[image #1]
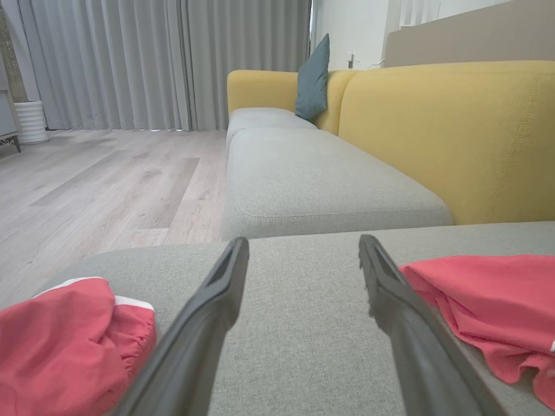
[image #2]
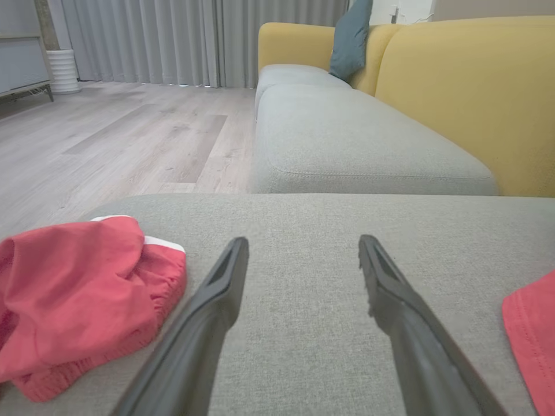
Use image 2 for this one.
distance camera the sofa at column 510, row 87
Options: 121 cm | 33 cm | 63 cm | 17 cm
63 cm
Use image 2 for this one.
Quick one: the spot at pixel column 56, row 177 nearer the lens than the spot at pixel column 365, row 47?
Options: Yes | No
Yes
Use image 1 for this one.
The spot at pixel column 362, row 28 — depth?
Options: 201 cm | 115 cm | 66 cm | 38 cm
201 cm
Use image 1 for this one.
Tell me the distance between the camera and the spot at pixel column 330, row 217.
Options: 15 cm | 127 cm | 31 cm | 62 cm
62 cm
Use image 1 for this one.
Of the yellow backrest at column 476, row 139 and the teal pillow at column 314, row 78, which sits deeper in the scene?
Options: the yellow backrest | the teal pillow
the teal pillow
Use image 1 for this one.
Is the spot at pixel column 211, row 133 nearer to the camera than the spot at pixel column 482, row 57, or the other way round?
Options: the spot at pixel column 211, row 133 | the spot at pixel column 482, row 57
the spot at pixel column 482, row 57
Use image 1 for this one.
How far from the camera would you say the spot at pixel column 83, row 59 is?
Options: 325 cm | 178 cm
325 cm
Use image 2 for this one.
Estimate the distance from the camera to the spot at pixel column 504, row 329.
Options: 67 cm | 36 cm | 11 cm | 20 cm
20 cm
